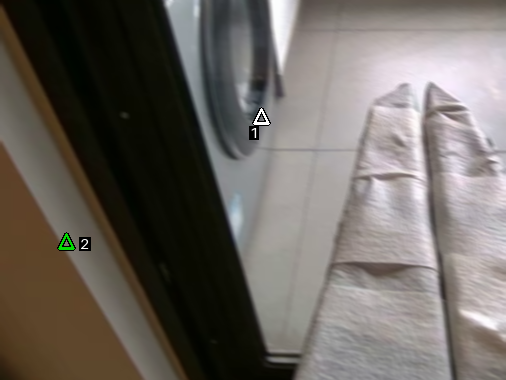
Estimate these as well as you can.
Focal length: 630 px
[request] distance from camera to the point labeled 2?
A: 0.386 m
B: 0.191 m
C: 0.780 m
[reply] C
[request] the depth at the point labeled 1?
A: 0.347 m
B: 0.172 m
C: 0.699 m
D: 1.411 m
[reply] D
